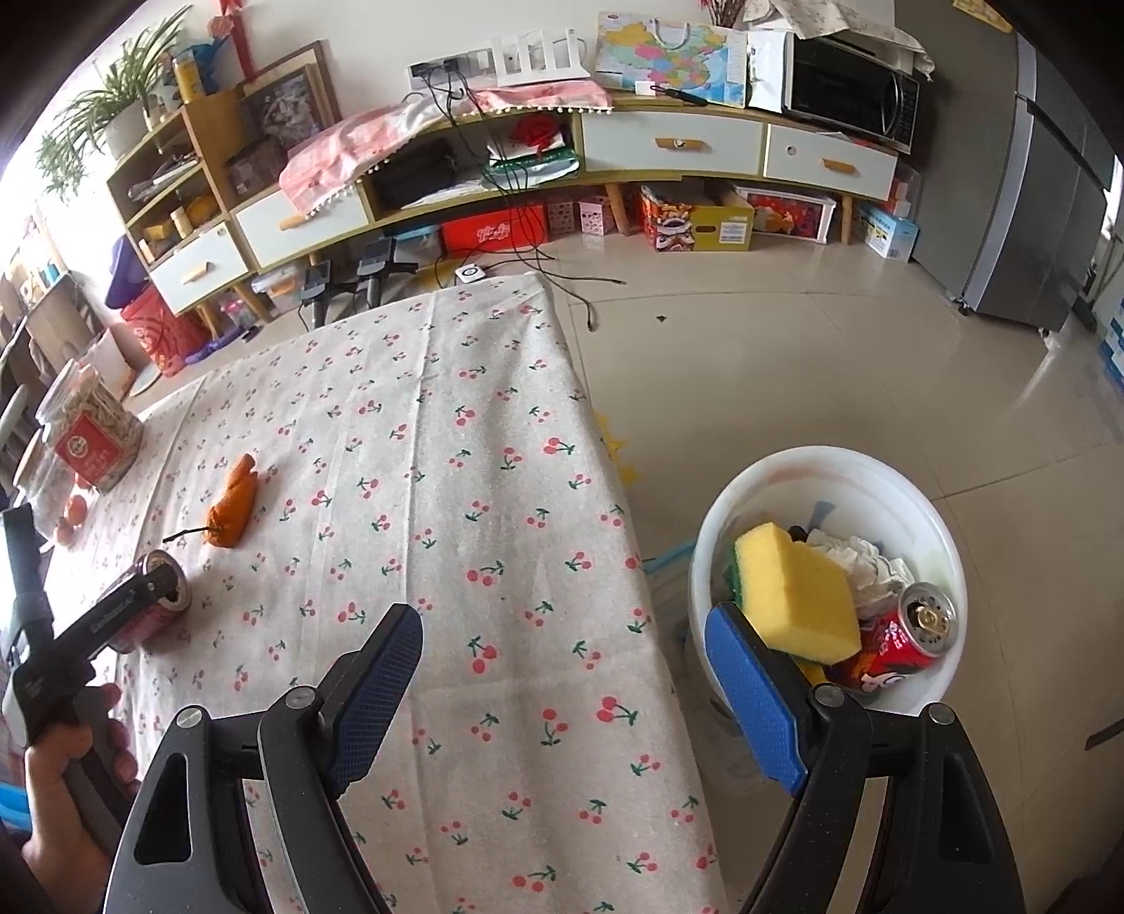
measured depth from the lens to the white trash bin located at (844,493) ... 25.9cm
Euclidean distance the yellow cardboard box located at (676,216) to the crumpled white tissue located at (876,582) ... 98.7cm
